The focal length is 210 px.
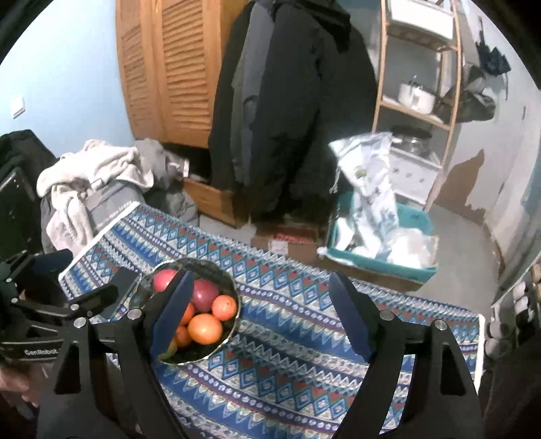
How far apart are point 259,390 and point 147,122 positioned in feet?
3.930

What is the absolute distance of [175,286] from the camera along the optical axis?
3.65 inches

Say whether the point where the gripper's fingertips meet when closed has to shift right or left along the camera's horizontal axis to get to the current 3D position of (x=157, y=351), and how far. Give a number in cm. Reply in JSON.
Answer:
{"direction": "left", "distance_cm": 4.2}

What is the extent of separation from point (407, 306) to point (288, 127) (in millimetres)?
530

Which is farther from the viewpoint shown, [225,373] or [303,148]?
[303,148]

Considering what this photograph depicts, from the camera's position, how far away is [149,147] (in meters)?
0.824

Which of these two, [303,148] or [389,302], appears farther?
[303,148]

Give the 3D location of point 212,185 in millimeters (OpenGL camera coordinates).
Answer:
(-187, 128, -778)

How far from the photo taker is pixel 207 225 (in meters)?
1.101

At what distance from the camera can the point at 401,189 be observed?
637mm

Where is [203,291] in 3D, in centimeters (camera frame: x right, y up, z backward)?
(-11.1, -13.9, -36.7)

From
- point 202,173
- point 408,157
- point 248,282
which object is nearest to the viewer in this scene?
point 248,282

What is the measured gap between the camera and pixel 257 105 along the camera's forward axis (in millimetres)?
513

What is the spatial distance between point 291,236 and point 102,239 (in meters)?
0.722

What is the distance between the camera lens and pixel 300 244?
80.6 cm

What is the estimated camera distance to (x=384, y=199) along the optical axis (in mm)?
586

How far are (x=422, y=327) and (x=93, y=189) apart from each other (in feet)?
2.543

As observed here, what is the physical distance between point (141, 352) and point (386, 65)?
42.84 inches

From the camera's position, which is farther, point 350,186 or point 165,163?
point 165,163

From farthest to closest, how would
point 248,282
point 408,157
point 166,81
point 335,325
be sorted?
point 166,81
point 408,157
point 248,282
point 335,325

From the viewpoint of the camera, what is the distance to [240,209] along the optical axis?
1.019 metres

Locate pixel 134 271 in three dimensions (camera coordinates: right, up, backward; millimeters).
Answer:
(-334, -139, -465)

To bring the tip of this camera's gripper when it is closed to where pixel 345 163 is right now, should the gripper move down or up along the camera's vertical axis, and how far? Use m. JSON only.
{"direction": "up", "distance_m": 0.176}

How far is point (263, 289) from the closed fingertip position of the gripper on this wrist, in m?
0.314

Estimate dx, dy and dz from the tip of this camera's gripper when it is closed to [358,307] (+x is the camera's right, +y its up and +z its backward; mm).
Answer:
(41, -2, 52)

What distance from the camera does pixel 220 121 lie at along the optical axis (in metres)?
0.624

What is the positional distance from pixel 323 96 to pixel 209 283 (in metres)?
0.542
